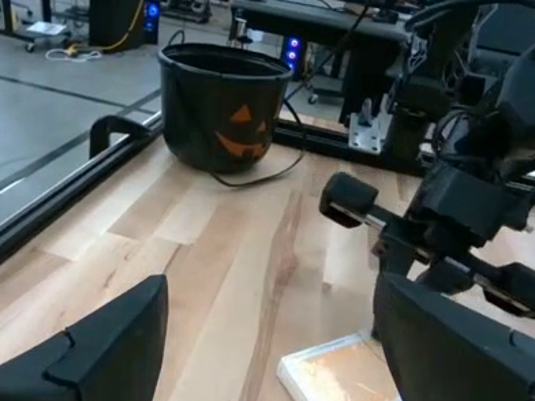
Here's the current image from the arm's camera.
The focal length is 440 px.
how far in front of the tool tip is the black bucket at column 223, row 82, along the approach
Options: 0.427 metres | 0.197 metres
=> 0.427 metres
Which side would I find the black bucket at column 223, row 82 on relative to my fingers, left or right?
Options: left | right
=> left
